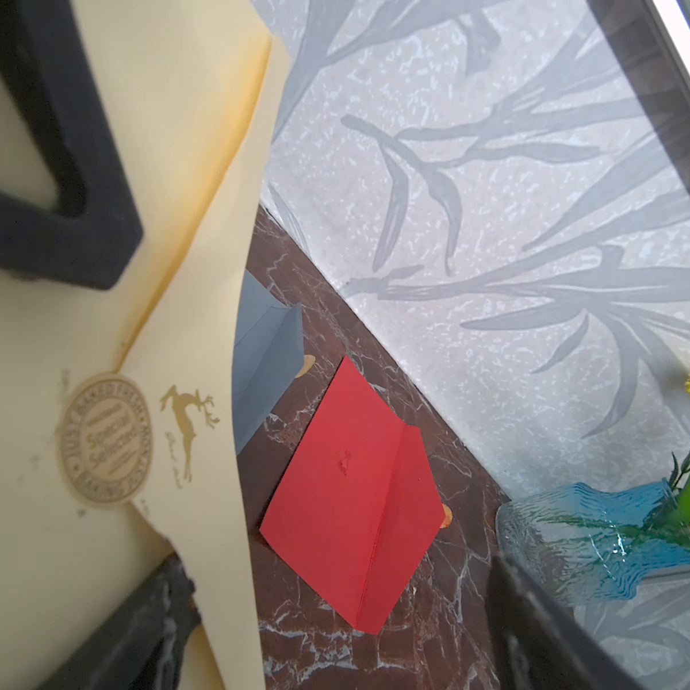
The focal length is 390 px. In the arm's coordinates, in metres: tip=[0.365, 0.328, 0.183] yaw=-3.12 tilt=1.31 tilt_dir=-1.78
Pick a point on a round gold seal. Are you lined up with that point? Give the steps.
Round gold seal: at (104, 439)
Where the gripper would land if lowered vertically: (106, 653)
Error right in the picture ≈ -0.058 m
Error up in the picture ≈ 0.016 m
Picture right, in the arm's axes = (cos(yaw), sin(yaw)) = (cos(-3.12), sin(-3.12)) = (-1.000, -0.022)
Picture up, in the arm's axes = (-sin(yaw), cos(yaw)) = (0.022, -1.000)
Move = error right × picture right + error up × picture up = -0.058 × (-1.000, -0.022) + 0.016 × (0.022, -1.000) = (0.058, -0.015) m
Goal = tip + move = (0.365, 0.328) + (0.058, -0.015) = (0.423, 0.313) m
Length of the move = √(0.058² + (-0.015)²) = 0.060 m
Lined up (within 0.02 m)? 0.060 ≥ 0.02, so no
